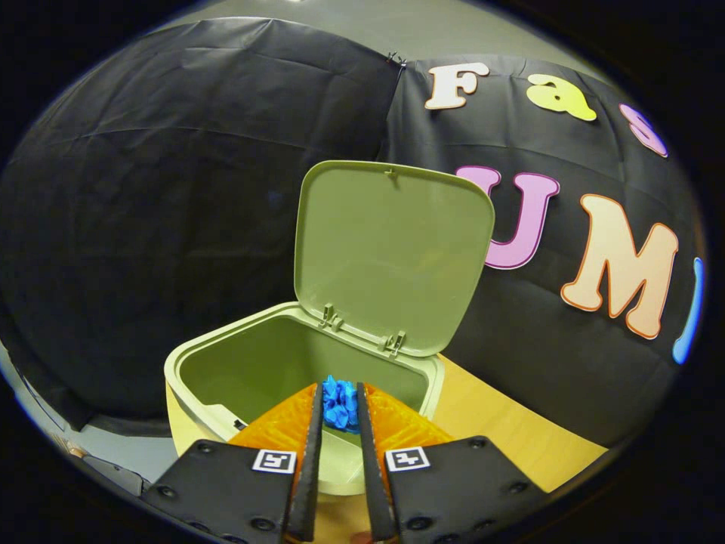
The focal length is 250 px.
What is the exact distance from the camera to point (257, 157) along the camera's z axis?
0.583 metres

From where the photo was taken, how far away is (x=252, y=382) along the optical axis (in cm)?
22.1

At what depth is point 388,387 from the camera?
0.775 feet

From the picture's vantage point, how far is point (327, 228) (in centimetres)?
21.9

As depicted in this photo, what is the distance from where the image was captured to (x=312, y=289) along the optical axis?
0.823 feet

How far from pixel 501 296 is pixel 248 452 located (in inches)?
25.61

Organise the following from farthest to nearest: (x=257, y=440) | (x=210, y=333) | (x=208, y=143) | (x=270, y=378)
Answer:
(x=208, y=143) → (x=270, y=378) → (x=210, y=333) → (x=257, y=440)

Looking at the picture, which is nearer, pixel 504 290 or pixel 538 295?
pixel 538 295

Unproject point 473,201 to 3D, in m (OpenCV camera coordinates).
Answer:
(0.082, -0.060, 0.163)

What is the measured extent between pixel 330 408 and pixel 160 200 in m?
0.639

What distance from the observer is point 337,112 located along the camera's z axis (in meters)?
0.686

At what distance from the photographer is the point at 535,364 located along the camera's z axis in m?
0.462

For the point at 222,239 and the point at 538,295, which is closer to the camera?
the point at 538,295

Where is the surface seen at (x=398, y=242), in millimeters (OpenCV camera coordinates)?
(29, -28, 197)

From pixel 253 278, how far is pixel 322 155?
1.649 ft

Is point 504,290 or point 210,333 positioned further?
point 504,290

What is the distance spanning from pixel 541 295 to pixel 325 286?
52.4cm

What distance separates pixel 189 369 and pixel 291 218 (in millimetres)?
656

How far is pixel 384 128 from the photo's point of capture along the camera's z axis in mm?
866

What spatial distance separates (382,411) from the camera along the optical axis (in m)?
0.104

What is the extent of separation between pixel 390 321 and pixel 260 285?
2.008 ft

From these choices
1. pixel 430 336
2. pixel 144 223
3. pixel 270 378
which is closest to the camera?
pixel 430 336

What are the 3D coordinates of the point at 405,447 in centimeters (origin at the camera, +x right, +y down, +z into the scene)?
(1.9, 7.2, 6.8)
